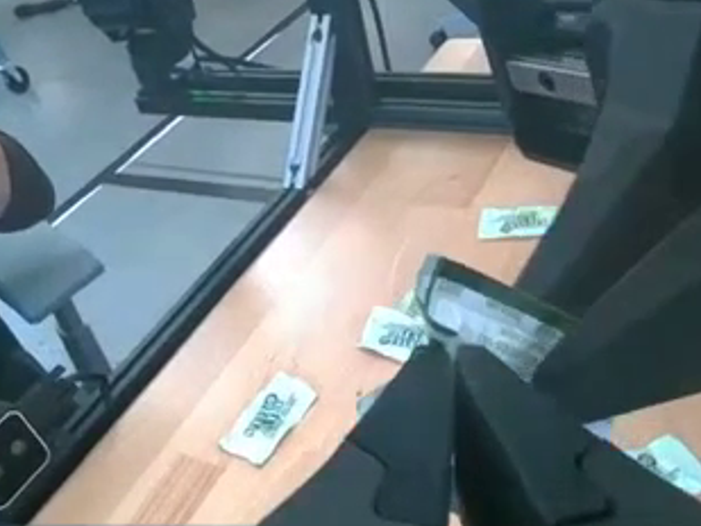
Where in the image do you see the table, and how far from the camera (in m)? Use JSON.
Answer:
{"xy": [159, 382], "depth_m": 0.483}

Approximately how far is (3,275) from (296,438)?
430mm

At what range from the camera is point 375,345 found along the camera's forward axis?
18.20 inches

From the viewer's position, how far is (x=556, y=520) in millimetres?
61

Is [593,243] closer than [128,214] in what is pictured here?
Yes

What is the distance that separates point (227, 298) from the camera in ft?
1.770

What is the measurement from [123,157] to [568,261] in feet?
9.969

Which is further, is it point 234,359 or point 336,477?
point 234,359

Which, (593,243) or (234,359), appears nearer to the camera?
(593,243)

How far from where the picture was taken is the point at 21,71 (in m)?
3.586

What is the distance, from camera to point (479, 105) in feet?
2.131

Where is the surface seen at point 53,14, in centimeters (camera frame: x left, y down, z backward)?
(178.1, -148.9, -447.1)

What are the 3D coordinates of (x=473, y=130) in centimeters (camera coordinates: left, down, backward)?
(-10.8, -11.7, -64.9)

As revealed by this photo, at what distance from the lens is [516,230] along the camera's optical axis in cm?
52.6

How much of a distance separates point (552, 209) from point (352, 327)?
0.175 meters

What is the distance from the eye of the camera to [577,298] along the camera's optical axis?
12.5cm

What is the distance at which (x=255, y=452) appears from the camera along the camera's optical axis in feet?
1.362

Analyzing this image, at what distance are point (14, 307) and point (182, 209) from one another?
6.429 ft
